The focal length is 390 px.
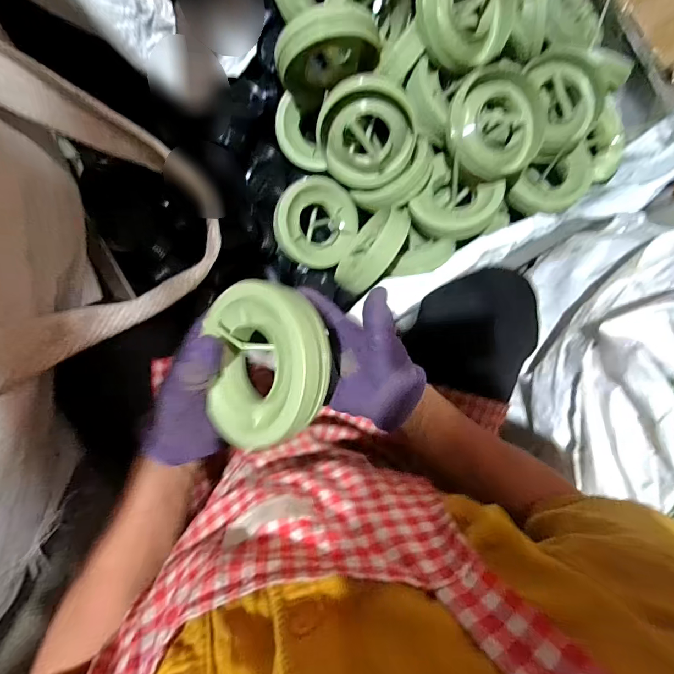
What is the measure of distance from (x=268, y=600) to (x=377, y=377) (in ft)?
0.592

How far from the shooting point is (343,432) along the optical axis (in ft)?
1.420

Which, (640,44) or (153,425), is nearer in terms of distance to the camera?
(153,425)

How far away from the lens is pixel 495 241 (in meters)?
0.588

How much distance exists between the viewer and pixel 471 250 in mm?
594

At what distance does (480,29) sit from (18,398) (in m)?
0.688

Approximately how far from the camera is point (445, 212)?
21.87 inches

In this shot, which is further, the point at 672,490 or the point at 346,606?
the point at 672,490

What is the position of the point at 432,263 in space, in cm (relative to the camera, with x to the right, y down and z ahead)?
(15.3, -11.7, 61.3)

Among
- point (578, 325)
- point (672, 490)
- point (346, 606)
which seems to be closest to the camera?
point (346, 606)

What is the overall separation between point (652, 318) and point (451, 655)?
0.472m

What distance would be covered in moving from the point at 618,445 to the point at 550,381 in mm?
111

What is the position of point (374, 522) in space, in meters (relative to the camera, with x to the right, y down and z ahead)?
(0.025, 0.123, 0.255)

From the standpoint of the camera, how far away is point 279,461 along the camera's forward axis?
0.401 meters

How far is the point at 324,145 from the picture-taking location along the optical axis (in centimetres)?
55.5

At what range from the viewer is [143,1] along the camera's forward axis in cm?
41.9

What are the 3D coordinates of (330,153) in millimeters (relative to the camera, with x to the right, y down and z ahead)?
(-9, -266, 560)

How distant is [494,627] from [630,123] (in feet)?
2.945

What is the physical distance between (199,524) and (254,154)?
527mm

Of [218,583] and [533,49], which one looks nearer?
[218,583]

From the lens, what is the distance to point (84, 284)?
0.466 metres

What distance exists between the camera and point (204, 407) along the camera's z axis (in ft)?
1.137

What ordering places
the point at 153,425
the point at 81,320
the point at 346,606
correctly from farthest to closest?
the point at 81,320, the point at 153,425, the point at 346,606
